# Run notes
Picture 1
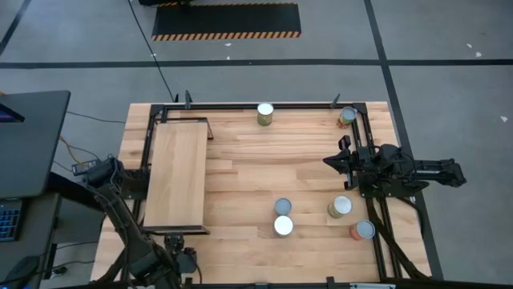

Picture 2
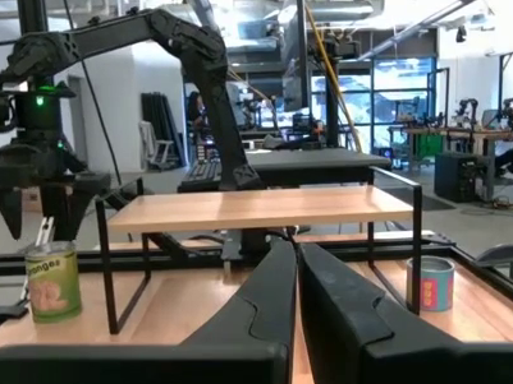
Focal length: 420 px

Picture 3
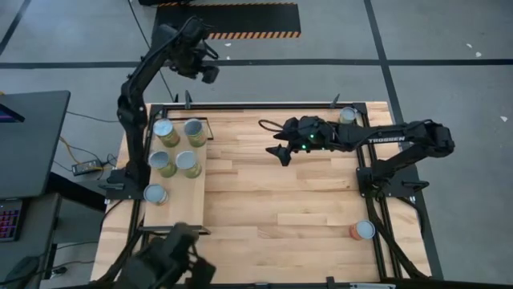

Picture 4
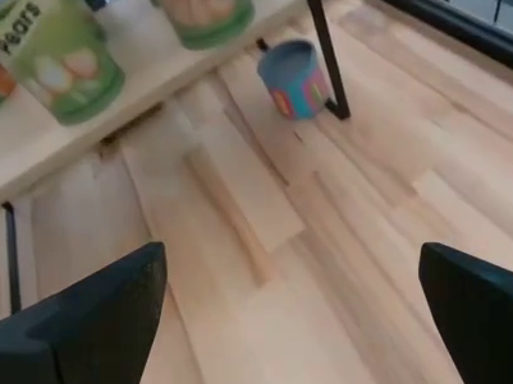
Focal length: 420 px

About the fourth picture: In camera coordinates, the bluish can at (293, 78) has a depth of 419 mm.
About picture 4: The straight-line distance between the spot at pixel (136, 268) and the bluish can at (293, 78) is 362 mm.
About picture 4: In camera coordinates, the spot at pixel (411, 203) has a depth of 352 mm.
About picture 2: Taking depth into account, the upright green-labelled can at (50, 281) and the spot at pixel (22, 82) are 270 mm apart.
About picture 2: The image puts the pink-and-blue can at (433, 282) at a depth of 560 mm.
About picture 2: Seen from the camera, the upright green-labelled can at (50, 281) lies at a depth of 575 mm.
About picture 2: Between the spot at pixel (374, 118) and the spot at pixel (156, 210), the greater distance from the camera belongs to the spot at pixel (374, 118).
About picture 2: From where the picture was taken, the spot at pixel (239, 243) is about 801 mm away.
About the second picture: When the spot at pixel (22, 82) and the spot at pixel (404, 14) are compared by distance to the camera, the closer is the spot at pixel (22, 82).
